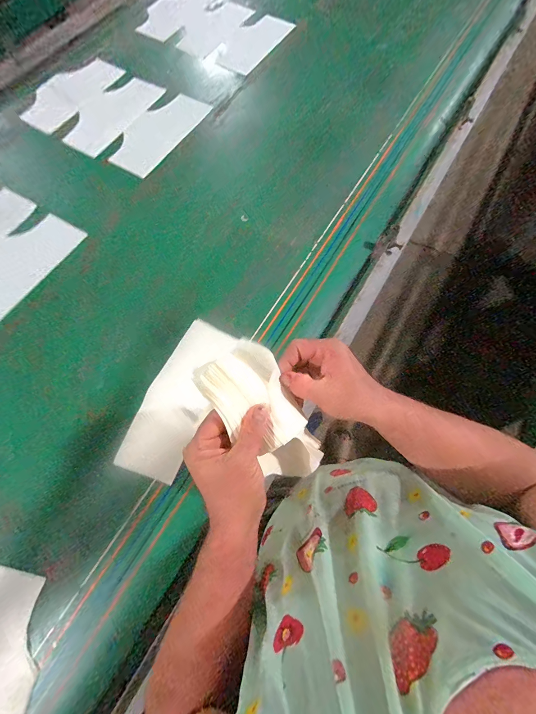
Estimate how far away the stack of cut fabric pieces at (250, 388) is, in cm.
33.4
